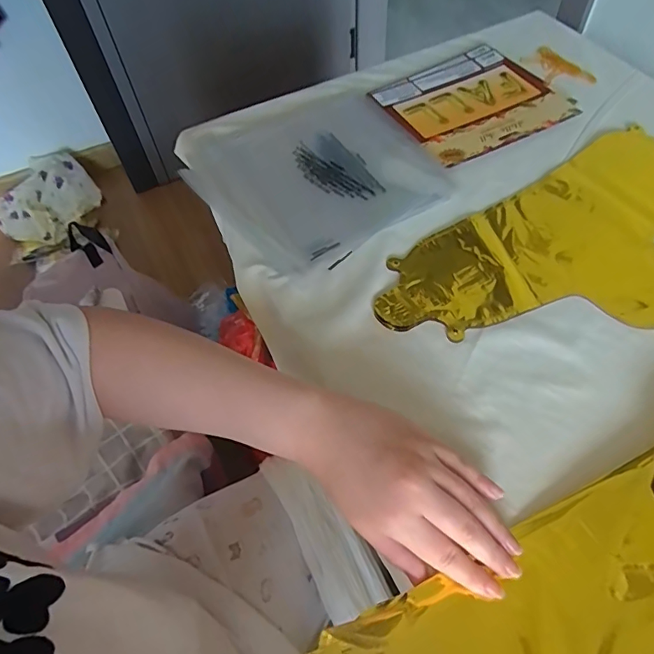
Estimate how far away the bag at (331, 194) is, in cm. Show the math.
Edges: (233, 229), (403, 127)
Real size ≈ 21.5 cm
Size in pixels = √((403 − 233)² + (229 − 127)²) = 198 px
Focal length ≈ 490 px
Depth = focal length × real size ÷ size in pixels = 490 × 21.5 ÷ 198 = 53.2 cm
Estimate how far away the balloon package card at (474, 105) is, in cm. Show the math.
Edges: (370, 93), (579, 113)
Real size ≈ 25.3 cm
Size in pixels = √((579 − 370)² + (113 − 93)²) = 210 px
Depth = focal length × real size ÷ size in pixels = 490 × 25.3 ÷ 210 = 59.0 cm
